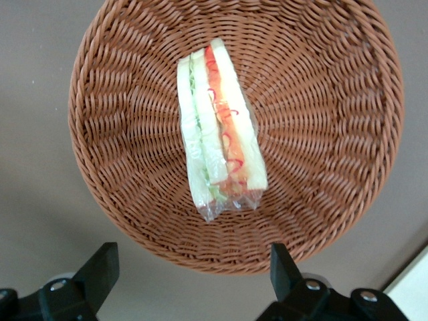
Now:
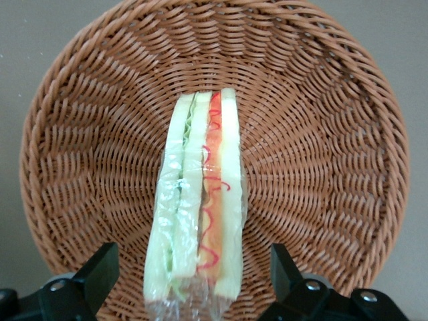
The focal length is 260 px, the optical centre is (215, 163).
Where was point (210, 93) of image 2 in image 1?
[202, 49]
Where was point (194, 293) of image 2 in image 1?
[231, 190]
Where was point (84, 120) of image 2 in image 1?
[110, 108]
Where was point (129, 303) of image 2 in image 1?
[192, 245]
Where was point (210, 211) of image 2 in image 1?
[227, 133]
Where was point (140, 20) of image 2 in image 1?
[126, 7]
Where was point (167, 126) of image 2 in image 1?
[176, 89]
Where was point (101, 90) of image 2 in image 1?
[115, 79]
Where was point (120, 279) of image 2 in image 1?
[178, 230]
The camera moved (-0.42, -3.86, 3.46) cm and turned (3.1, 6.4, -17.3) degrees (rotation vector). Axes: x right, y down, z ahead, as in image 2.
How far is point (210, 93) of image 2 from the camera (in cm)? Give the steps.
In image 1: (202, 49)
Lens distortion: small
With the camera's turn undone = (202, 49) rotated by (-3.1, -6.4, 17.3) degrees = (206, 62)
Disparity in y = 62 − 93 = -31 px
Pixels from centre = 62 − 163 = -101 px
Depth = (focal length × move down − pixels from centre × move ahead) ÷ disparity = (260 × (-3.86) − (-101) × 3.46) ÷ (-31) = (-1003.6 − (-349.46)) ÷ (-31) = -654.14 ÷ (-31) = 21.1 cm
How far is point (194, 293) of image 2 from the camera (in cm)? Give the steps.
In image 1: (231, 190)
Lens distortion: small
With the camera's turn undone = (231, 190) rotated by (-3.1, -6.4, 17.3) degrees = (191, 203)
Disparity in y = 203 − 293 = -90 px
Pixels from centre = 203 − 163 = 40 px
Depth = (focal length × move down − pixels from centre × move ahead) ÷ disparity = (260 × (-3.86) − 40 × 3.46) ÷ (-90) = (-1003.6 − 138.4) ÷ (-90) = -1142 ÷ (-90) = 12.7 cm
